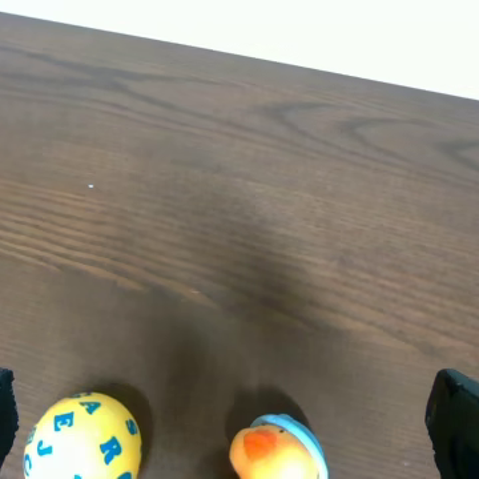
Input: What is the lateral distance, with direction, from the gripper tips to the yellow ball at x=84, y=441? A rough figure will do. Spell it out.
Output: left: seventy millimetres
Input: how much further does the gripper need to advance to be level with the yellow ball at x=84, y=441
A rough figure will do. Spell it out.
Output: eighty-nine millimetres
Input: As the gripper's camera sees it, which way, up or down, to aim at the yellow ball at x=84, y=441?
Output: down
